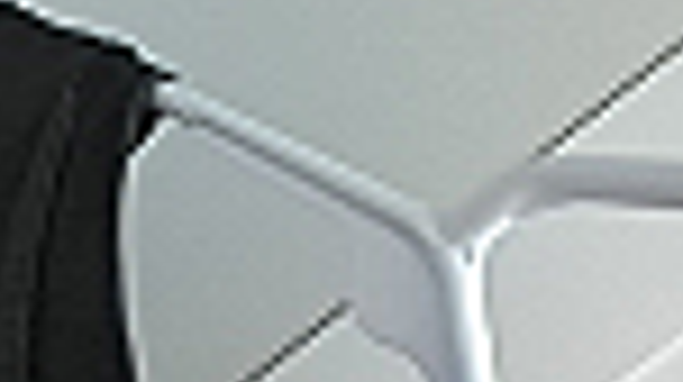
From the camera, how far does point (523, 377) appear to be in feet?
1.256

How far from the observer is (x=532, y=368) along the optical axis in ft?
1.256

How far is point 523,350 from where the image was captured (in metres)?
0.386

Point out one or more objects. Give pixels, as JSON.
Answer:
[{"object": "hanger", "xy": [459, 268]}]

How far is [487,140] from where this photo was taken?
15.36 inches

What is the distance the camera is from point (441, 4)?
15.56 inches

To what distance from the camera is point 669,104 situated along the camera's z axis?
0.363 metres

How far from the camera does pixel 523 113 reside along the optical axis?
15.01 inches
